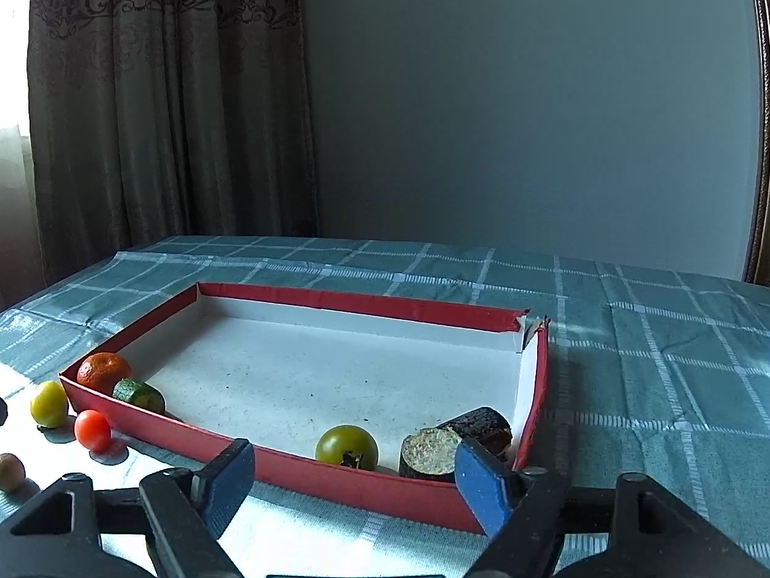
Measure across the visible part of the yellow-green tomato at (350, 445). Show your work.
Physical size ≈ 3.1 cm
Edge pixels: (319, 440), (378, 451)
Size in the image = √((378 - 319)² + (451 - 440)²) = 60 px
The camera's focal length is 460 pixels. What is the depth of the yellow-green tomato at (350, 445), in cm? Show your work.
Distance from the camera = focal length × physical size / size in the image = 460 × 3.1 / 60 = 23.8 cm
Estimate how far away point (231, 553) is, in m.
0.20
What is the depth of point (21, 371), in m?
0.37
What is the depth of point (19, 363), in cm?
38.1
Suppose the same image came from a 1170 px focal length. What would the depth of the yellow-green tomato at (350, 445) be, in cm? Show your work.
Distance from the camera = focal length × physical size / size in the image = 1170 × 3.1 / 60 = 60.5 cm
